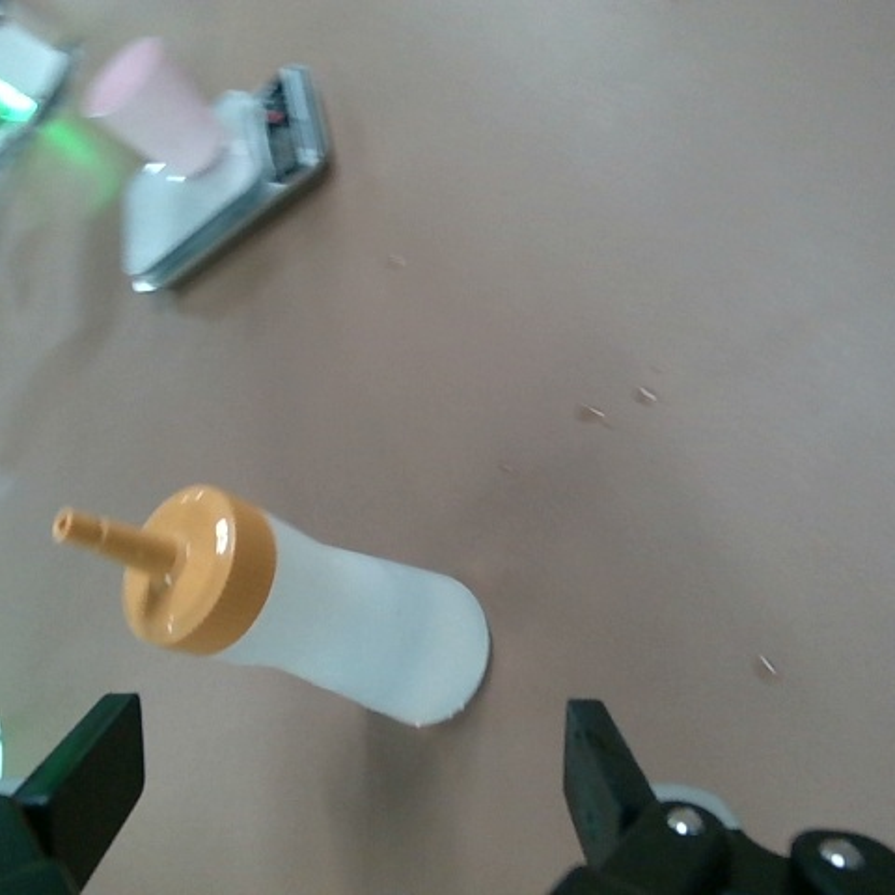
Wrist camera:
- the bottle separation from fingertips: 7 cm
